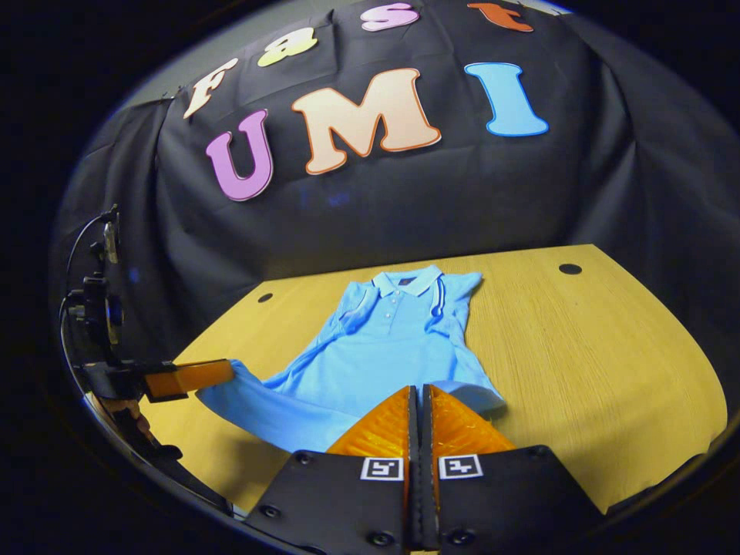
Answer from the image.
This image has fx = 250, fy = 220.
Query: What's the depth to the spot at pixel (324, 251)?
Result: Roughly 71.9 cm
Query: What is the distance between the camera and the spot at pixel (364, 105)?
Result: Roughly 48.8 cm
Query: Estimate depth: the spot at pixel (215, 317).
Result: Roughly 76.3 cm
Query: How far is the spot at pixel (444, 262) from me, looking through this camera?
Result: Roughly 62.7 cm
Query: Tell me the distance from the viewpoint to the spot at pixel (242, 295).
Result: Roughly 80.1 cm
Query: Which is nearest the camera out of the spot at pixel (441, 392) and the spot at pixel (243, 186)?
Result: The spot at pixel (441, 392)
